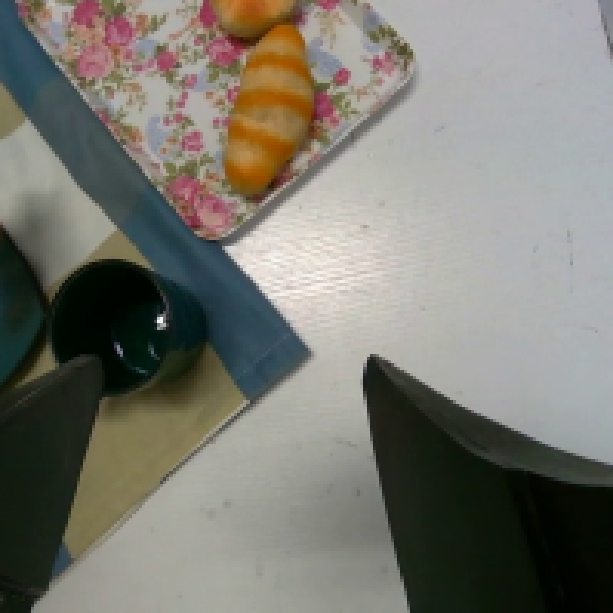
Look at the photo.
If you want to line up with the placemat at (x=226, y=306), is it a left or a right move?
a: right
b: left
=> b
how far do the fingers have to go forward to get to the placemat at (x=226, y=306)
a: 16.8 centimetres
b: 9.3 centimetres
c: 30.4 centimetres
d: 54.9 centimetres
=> a
